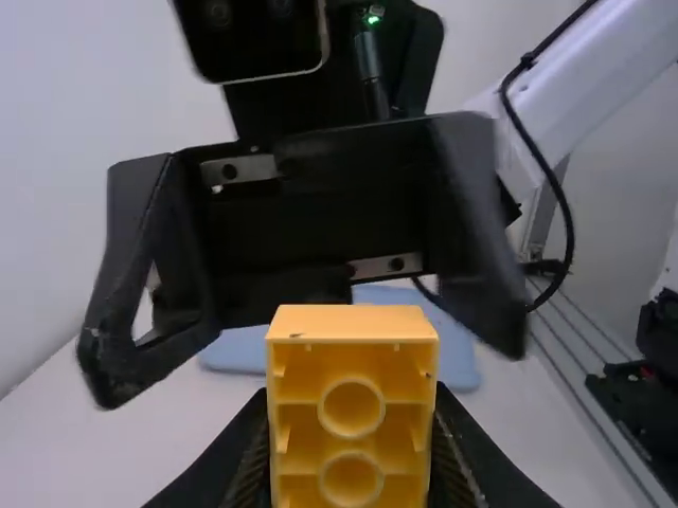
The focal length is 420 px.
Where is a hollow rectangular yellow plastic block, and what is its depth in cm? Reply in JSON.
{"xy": [352, 376], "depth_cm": 7.6}
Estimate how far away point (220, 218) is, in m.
0.150
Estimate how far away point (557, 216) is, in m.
0.882
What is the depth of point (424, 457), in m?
0.078
